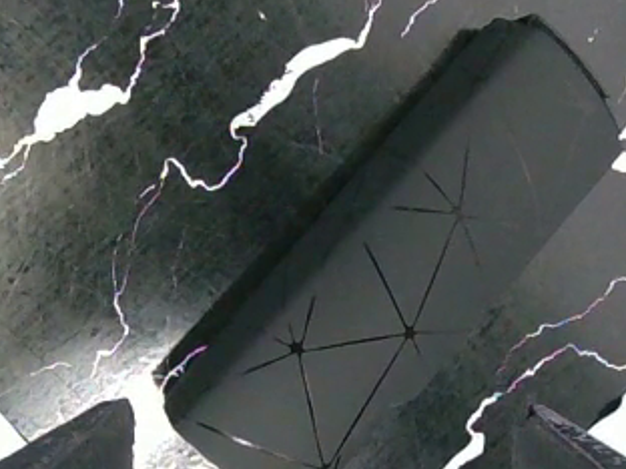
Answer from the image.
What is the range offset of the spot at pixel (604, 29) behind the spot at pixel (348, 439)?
0.047 m
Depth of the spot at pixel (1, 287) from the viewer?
0.229 m
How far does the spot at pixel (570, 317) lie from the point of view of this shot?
0.285 m
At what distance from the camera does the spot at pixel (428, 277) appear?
0.232 m
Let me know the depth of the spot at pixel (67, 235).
0.233 m
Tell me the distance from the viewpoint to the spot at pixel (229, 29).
0.241 m
